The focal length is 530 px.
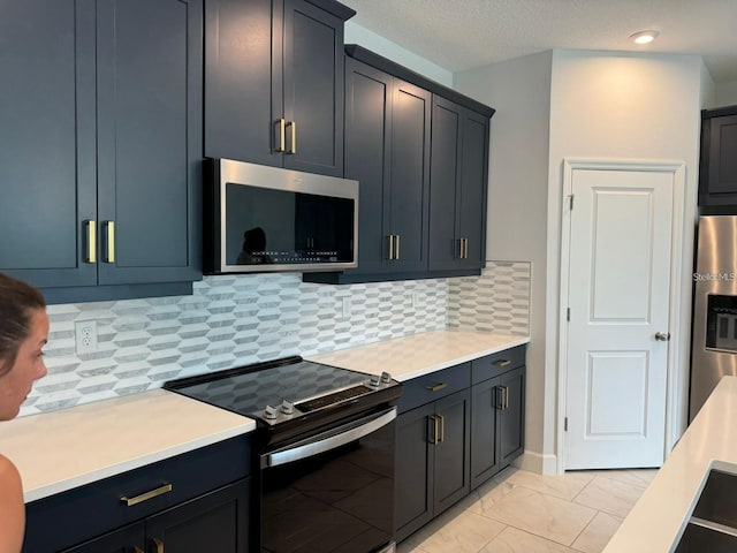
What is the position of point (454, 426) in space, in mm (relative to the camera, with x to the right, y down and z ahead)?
(462, 809, 2840)

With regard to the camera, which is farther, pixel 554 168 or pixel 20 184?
pixel 554 168

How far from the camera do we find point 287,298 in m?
2.64

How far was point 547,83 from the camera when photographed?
342cm

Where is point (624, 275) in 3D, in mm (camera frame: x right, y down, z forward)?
(1652, -4, 3402)

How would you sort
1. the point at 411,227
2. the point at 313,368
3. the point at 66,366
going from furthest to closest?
1. the point at 411,227
2. the point at 313,368
3. the point at 66,366

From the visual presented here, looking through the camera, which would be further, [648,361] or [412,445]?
[648,361]

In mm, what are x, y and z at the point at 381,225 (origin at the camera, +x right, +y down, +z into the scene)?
(69, -268, 2758)

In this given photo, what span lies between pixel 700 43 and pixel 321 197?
101 inches

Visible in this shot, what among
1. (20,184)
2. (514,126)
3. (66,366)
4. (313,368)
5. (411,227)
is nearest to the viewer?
(20,184)

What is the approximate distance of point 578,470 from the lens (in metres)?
3.50

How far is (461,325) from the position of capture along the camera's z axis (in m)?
3.85

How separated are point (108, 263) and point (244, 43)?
3.15 feet

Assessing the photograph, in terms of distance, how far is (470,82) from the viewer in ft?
12.4

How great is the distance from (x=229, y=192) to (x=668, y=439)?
3.22 meters

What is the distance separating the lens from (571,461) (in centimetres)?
348

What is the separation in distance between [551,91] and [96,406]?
3103mm

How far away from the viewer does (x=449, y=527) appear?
9.32 ft

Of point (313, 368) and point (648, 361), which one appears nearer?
point (313, 368)

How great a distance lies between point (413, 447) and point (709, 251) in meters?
2.29

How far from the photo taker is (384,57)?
2.90 m

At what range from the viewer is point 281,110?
2.12 m

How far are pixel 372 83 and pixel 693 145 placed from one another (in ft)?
7.10
